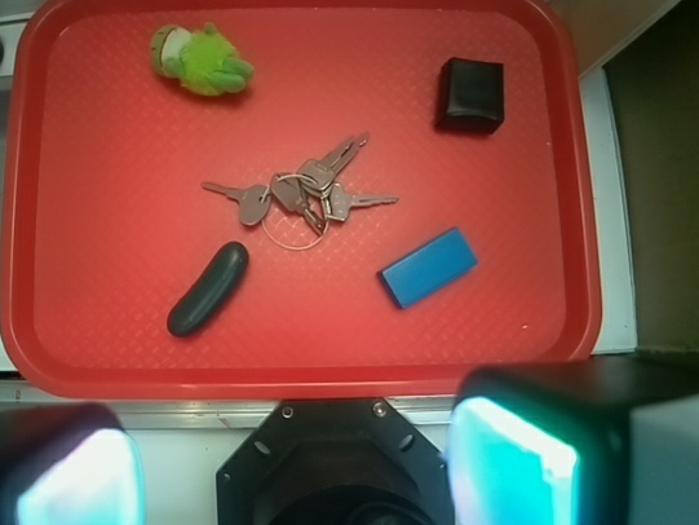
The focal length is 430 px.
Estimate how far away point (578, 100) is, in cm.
30.7
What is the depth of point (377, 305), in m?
0.30
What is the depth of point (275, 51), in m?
0.32
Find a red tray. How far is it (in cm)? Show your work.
Position in the image: (111, 228)
Edge pixels: (7, 186), (589, 186)
Apparent size = 589 - 7 = 582 px
True size ≈ 41.7 cm
Distance = focal length * true size / apparent size = 430 * 41.7 / 582 = 30.8 cm
